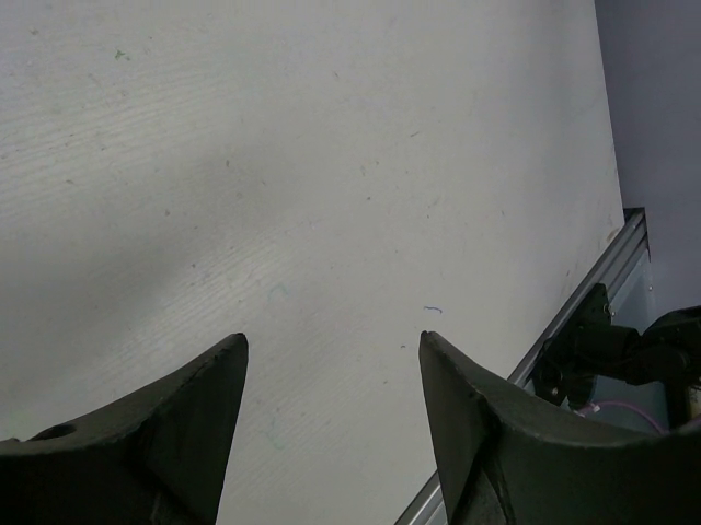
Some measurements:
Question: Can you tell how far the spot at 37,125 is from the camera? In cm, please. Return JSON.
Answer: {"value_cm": 18.3}

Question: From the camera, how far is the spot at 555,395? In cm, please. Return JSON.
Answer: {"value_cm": 48.4}

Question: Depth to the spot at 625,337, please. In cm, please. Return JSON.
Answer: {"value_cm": 47.5}

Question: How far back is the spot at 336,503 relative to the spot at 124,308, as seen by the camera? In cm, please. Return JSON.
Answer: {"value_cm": 9.6}

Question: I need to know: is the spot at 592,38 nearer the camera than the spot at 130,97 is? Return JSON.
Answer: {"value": false}

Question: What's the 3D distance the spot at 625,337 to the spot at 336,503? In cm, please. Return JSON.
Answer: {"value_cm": 37.1}

